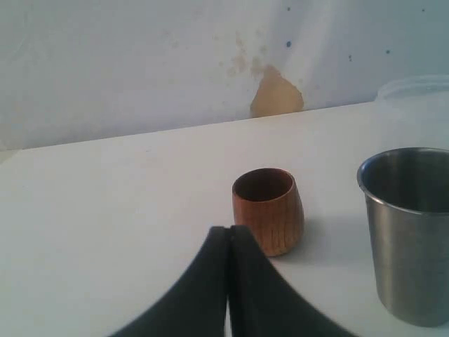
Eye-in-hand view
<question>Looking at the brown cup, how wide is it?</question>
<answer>About 6.9 centimetres across.</answer>
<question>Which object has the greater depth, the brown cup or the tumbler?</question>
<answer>The farther one is the brown cup.</answer>
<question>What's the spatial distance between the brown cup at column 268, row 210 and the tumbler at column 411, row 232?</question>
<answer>12.7 centimetres or so.</answer>
